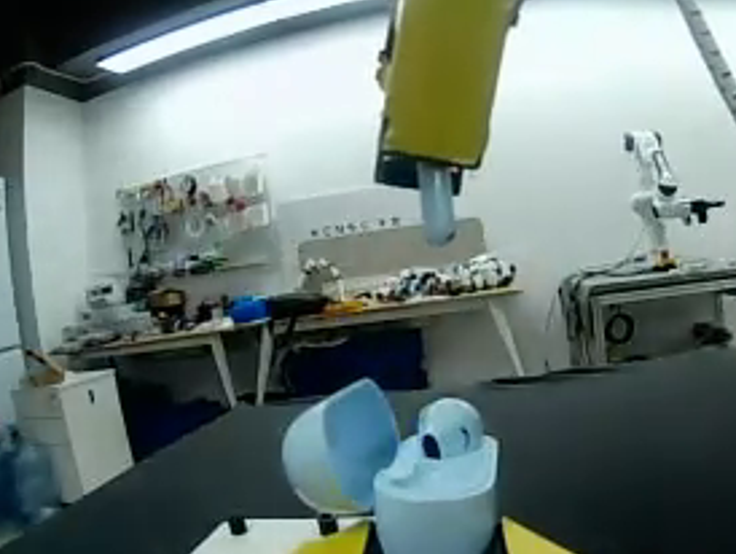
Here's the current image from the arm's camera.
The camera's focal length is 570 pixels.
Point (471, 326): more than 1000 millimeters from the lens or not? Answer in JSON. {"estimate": true}
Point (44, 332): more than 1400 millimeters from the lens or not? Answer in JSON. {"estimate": true}
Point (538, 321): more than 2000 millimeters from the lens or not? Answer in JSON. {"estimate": true}
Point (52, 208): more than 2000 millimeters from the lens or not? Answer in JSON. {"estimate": true}
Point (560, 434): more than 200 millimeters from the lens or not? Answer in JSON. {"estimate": true}
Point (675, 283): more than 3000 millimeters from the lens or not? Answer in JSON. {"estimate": false}
